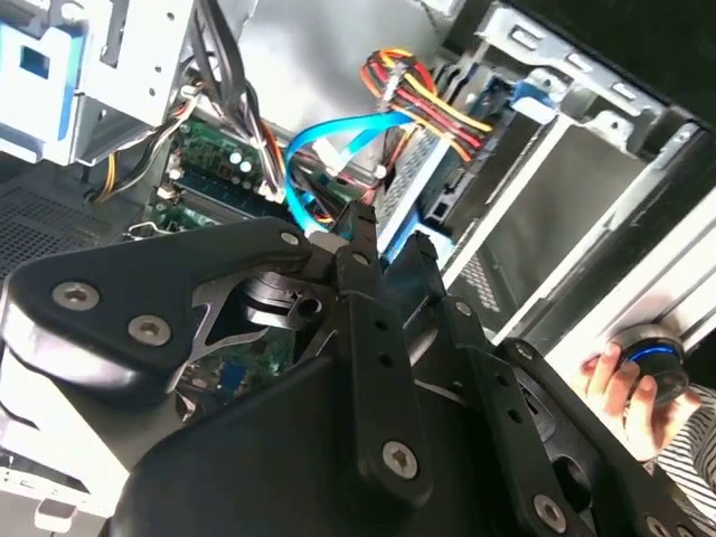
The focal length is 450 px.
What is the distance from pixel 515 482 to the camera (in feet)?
0.226

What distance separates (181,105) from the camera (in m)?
0.303

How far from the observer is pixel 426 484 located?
0.062 metres

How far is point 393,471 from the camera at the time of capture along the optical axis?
6.1cm

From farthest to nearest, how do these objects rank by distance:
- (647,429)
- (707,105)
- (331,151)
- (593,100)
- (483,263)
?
(647,429) > (483,263) > (331,151) > (593,100) > (707,105)

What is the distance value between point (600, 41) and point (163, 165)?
1.021 feet

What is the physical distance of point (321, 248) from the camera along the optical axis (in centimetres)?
11.5

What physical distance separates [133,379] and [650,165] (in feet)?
0.678

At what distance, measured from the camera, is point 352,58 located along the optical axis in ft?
1.049

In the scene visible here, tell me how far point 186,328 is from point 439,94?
21.9 cm

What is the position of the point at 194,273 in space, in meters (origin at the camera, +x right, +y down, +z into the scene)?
(-0.031, 0.001, 0.084)

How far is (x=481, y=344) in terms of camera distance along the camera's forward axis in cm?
11.1

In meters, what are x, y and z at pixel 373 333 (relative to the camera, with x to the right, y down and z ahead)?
(0.003, 0.013, 0.087)

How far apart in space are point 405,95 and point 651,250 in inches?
5.14

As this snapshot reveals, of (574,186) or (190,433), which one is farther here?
(574,186)

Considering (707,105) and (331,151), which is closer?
(707,105)

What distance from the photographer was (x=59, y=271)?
0.071 m

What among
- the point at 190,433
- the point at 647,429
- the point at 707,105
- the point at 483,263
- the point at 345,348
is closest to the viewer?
the point at 190,433

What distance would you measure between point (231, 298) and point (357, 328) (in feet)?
0.110

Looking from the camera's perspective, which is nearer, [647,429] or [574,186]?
[574,186]

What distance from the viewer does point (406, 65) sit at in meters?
0.187

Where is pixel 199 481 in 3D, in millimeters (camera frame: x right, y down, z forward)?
(-20, 27, 55)

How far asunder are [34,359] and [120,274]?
18mm
